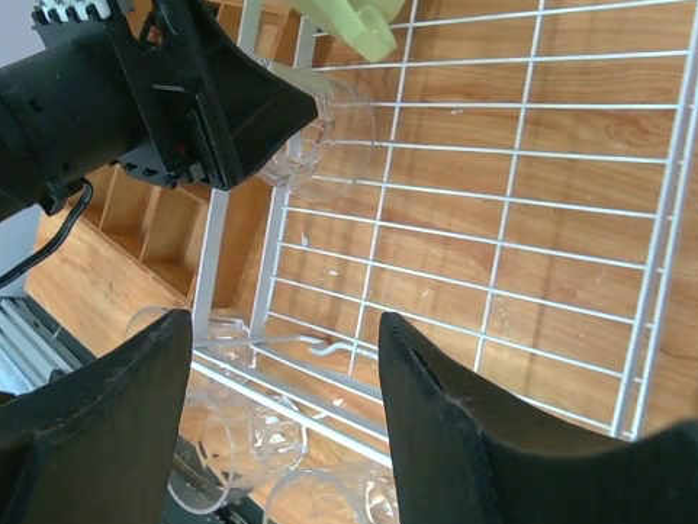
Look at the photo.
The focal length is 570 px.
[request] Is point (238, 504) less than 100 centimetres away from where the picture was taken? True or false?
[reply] true
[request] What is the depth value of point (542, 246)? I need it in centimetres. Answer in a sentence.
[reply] From the viewpoint of this photo, point (542, 246) is 35.6 centimetres away.
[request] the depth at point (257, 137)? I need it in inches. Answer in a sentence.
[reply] Point (257, 137) lies at roughly 11.2 inches from the camera.
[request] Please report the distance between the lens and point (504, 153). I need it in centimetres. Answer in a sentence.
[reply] In camera coordinates, point (504, 153) has a depth of 36.9 centimetres.
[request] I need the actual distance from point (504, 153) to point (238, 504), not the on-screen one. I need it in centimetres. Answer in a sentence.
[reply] The vector from point (504, 153) to point (238, 504) has a length of 37.3 centimetres.
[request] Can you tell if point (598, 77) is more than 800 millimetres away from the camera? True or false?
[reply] false
